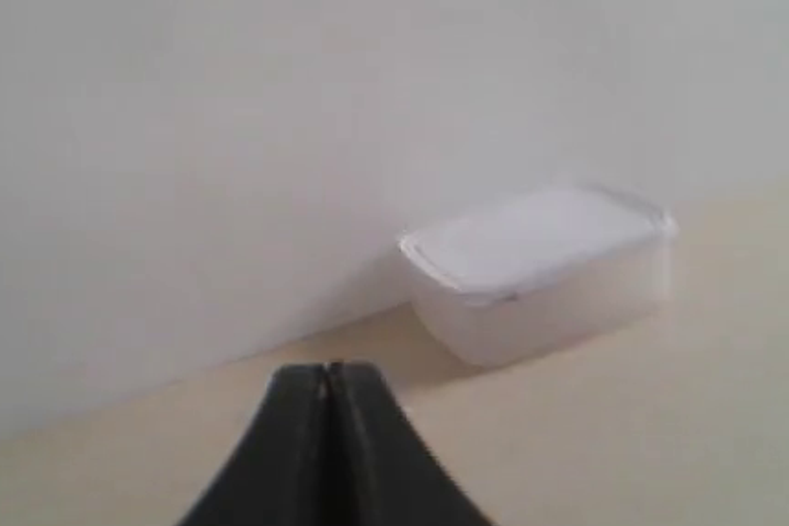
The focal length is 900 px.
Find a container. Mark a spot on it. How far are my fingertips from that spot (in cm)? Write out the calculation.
Where the fingertips would meet: pixel (331, 430), depth ≈ 12.0 cm
Container: pixel (541, 271), depth ≈ 62.7 cm
Forward = object depth − fingertip depth = 62.7 − 12.0 = 50.7 cm
Right of the fingertips ≈ 15.3 cm
Down from the fingertips ≈ 2.5 cm
Straight-line distance = √(forward² + right² + down²) = √(50.7² + 15.3² + 2.5²) = 53.0 cm
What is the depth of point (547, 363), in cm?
63.7
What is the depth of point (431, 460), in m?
0.089
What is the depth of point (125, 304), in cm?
68.6
